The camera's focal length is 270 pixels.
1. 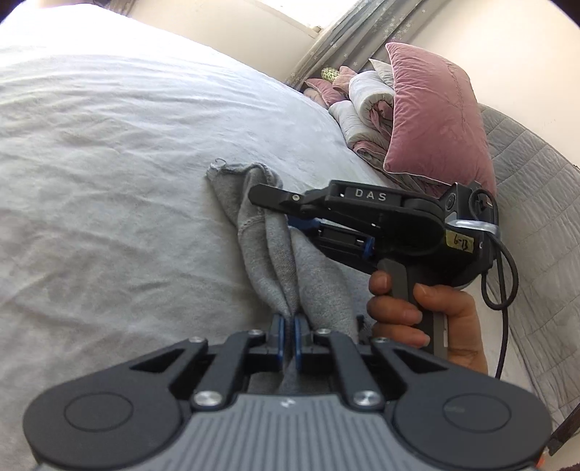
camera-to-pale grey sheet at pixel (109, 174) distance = 0.183 m
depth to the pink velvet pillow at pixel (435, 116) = 0.657 m
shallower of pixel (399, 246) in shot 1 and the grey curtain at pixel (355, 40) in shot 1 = pixel (399, 246) in shot 1
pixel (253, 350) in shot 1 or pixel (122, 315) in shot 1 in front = pixel (253, 350) in shot 1
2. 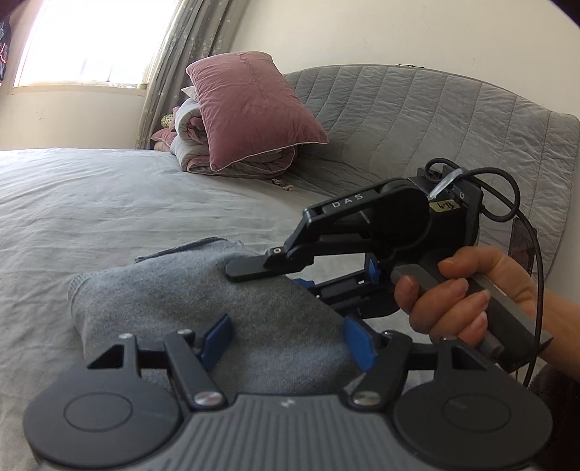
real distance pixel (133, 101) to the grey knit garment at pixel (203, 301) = 2.563 m
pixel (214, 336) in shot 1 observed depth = 0.155 m
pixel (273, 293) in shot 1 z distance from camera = 0.169 m
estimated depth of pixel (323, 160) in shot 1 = 0.541 m
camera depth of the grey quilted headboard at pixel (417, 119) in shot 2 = 0.799 m
